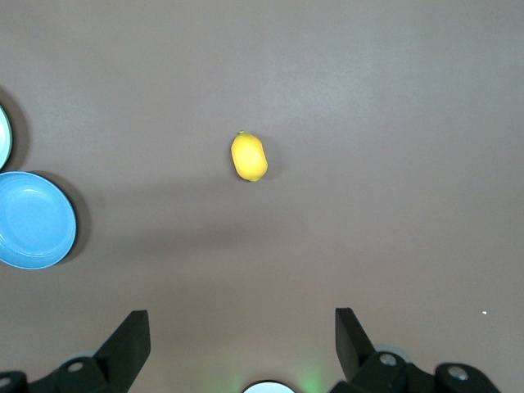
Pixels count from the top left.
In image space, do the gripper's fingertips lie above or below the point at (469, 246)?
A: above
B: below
B
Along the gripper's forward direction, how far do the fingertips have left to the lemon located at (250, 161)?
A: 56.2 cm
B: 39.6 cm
B
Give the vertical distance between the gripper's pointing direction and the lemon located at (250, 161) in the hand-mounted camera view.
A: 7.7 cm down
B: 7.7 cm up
B
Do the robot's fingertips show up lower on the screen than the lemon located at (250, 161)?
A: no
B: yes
B
